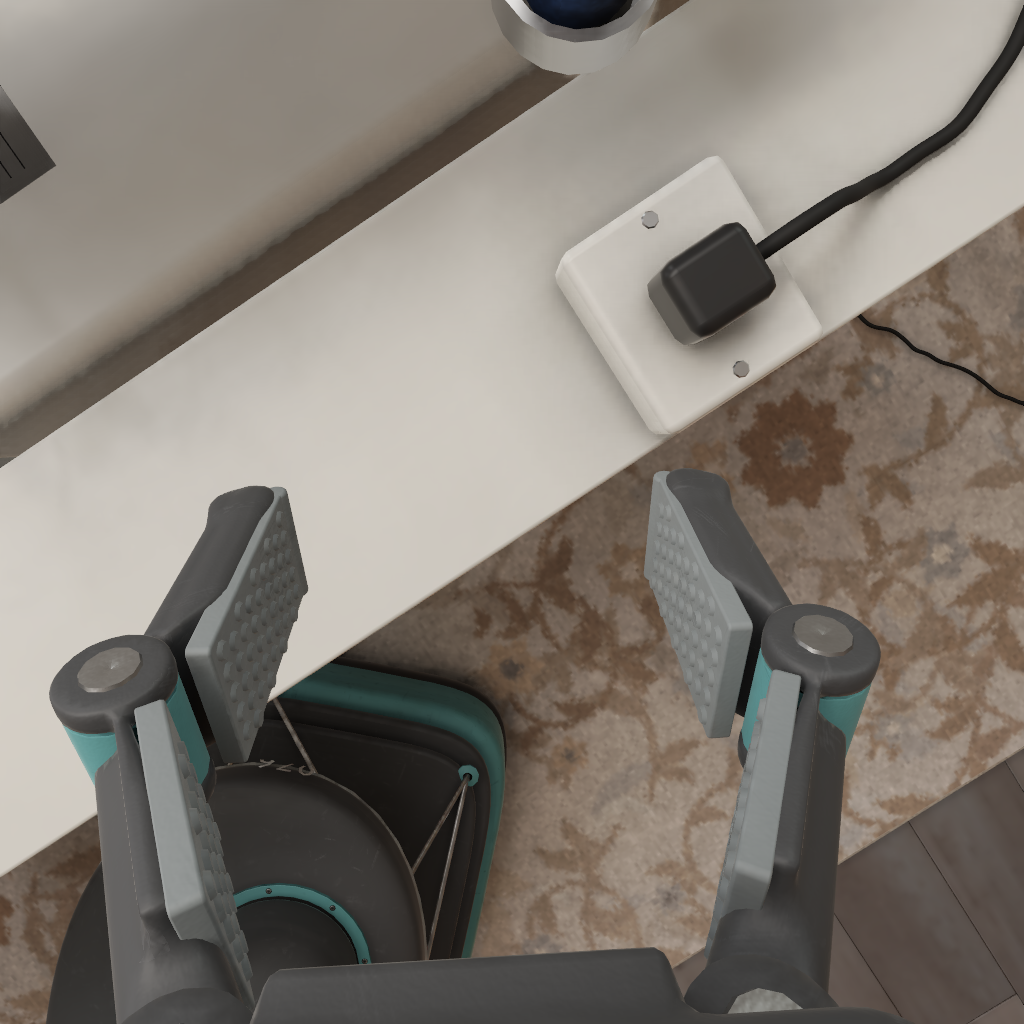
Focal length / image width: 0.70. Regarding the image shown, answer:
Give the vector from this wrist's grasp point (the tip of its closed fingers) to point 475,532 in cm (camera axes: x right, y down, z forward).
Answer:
(-0.7, -0.1, 14.4)

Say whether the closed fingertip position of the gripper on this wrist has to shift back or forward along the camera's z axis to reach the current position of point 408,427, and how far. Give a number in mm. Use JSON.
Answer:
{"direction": "forward", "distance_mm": 139}

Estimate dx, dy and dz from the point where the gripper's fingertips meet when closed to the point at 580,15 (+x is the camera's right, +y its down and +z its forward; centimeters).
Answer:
(2.4, -13.1, 4.4)

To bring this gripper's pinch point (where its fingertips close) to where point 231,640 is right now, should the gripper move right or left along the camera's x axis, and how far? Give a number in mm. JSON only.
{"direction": "left", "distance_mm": 34}

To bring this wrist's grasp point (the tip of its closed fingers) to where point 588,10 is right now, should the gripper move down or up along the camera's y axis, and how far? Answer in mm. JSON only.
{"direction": "up", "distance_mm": 130}

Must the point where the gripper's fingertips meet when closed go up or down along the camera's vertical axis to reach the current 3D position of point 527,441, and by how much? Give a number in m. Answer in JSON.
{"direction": "up", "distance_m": 0.036}

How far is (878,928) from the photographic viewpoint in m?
1.127

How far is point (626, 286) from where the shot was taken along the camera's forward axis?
24.3 centimetres

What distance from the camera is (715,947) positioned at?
75 mm

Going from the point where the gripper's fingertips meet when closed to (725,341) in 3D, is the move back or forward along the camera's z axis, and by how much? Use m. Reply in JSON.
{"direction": "forward", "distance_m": 0.110}

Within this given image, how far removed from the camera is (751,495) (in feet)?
3.429

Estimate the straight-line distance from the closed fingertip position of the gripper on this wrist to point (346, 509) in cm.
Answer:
15.3

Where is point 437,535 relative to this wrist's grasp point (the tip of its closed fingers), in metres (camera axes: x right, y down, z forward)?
(-0.022, 0.000, 0.144)

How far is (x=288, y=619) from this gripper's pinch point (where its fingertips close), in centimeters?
3.6

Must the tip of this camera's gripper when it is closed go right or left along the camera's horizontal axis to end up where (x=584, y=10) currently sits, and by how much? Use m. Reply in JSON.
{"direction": "right", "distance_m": 0.025}

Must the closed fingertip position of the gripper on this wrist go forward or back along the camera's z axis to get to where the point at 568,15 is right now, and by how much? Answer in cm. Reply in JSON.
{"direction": "forward", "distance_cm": 4.4}

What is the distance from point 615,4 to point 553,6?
1.6 cm

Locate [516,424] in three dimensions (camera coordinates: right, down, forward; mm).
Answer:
(2, -33, 276)
